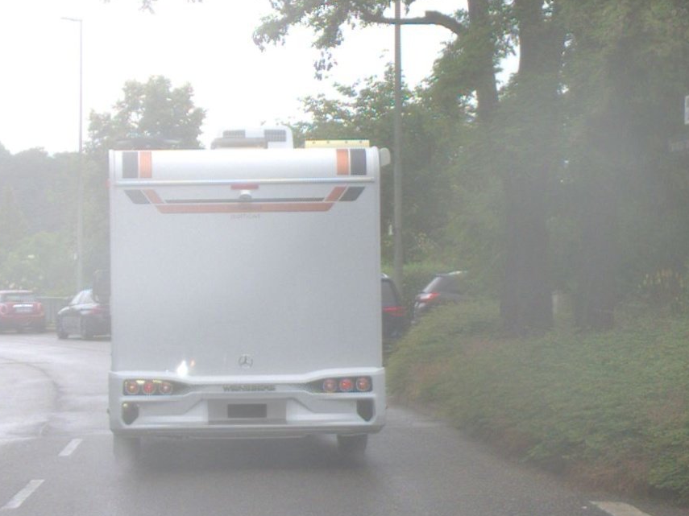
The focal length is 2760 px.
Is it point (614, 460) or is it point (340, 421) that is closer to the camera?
point (614, 460)

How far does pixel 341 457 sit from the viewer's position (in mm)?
21822

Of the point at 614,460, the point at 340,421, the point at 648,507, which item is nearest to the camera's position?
the point at 648,507

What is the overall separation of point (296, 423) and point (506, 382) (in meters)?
5.31

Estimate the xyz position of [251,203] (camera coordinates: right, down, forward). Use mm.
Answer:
(-740, -430, 21805)

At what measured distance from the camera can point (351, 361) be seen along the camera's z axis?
21848 mm

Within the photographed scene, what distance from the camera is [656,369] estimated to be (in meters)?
21.8

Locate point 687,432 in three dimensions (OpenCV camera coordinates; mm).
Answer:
(2370, 1198, 19153)

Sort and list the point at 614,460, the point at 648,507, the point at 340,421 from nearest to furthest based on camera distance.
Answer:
the point at 648,507
the point at 614,460
the point at 340,421

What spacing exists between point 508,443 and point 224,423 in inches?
164

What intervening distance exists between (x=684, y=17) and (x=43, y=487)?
8.89 metres

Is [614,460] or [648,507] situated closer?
[648,507]

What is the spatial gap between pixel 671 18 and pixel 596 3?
1725 mm

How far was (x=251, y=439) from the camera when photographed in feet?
71.5

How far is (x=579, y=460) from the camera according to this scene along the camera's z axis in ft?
70.0

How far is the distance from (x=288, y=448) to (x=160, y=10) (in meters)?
11.6

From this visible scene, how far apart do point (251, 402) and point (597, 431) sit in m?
2.79

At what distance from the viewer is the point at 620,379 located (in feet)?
71.7

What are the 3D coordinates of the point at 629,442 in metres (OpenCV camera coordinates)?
(2.06, 1.33, 20.02)

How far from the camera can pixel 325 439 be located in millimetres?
21825

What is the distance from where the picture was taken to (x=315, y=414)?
2176 cm

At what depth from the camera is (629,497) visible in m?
19.4
